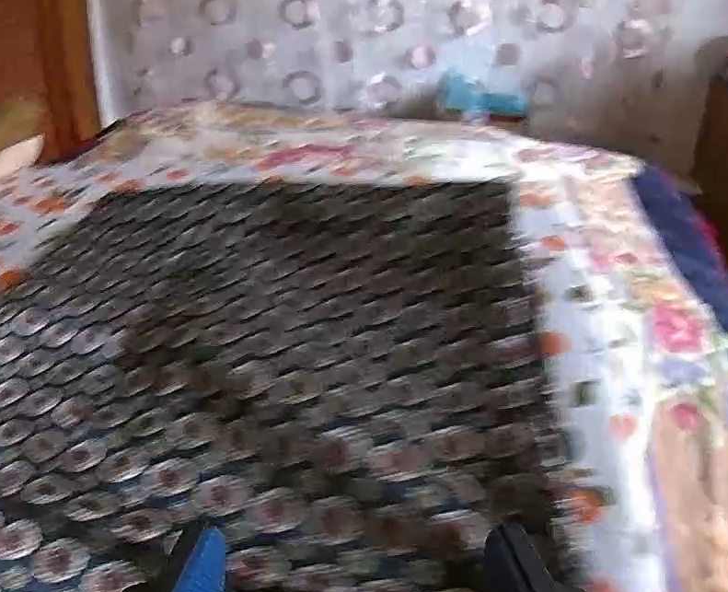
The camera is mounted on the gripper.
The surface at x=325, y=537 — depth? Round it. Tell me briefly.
The camera is 0.17 meters from the surface at x=325, y=537.
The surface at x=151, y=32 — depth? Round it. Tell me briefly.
The camera is 2.01 meters from the surface at x=151, y=32.
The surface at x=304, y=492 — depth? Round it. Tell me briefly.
The camera is 0.19 meters from the surface at x=304, y=492.
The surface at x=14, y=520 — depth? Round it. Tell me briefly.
The camera is 0.17 meters from the surface at x=14, y=520.
